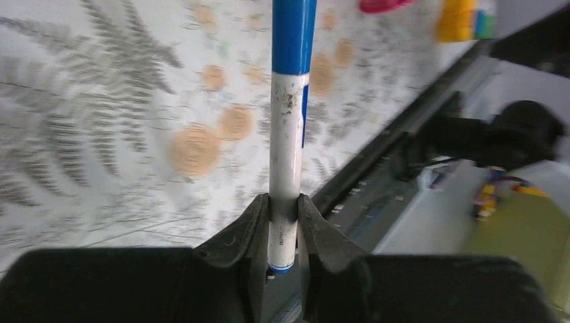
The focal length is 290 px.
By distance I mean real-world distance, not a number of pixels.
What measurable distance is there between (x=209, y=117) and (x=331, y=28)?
6.21 inches

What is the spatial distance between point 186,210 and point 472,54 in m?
0.59

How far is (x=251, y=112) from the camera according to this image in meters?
0.24

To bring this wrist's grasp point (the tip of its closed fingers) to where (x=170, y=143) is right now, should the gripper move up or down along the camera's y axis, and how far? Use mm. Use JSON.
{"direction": "up", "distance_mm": 34}

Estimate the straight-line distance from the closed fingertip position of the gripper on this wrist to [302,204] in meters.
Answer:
0.03

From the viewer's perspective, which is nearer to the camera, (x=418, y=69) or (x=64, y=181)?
(x=64, y=181)

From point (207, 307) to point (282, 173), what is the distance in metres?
0.09

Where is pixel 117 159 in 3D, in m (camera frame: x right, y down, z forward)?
(-0.110, -0.003, 0.186)

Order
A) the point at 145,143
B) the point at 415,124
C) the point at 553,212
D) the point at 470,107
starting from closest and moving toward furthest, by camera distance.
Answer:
the point at 145,143, the point at 415,124, the point at 470,107, the point at 553,212

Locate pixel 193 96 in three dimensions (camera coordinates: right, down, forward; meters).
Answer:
(-0.068, -0.050, 0.211)

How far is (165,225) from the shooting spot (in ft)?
0.70

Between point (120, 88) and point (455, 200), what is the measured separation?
63.5cm

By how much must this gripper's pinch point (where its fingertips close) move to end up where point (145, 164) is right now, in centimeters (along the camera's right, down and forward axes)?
(-9.4, -1.9, 4.8)

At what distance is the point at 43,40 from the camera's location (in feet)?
0.50

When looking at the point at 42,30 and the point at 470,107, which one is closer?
the point at 42,30

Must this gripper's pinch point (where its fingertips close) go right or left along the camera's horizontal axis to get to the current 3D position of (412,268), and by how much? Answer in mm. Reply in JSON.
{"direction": "right", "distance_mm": 16}

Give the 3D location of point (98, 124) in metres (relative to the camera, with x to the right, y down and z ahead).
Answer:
(-0.115, -0.025, 0.176)

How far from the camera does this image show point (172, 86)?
0.20m

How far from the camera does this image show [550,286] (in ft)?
1.87

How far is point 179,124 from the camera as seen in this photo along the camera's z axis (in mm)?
208

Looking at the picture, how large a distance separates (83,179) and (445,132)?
45.4cm

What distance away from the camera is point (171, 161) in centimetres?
20.9

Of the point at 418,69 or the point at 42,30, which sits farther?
the point at 418,69

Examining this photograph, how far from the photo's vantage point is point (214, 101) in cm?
22.2

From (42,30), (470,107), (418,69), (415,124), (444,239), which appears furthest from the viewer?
(444,239)

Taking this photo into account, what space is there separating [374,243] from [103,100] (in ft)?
1.22

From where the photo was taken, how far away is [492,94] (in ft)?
2.08
